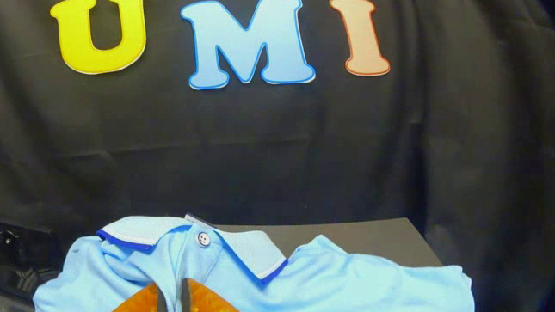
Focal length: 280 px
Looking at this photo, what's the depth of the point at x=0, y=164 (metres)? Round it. 0.58
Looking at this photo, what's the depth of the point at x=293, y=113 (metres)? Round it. 0.82
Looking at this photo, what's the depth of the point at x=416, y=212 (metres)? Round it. 0.89
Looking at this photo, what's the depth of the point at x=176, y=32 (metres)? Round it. 0.71
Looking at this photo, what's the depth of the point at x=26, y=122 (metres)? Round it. 0.61
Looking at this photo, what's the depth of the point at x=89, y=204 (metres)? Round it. 0.77
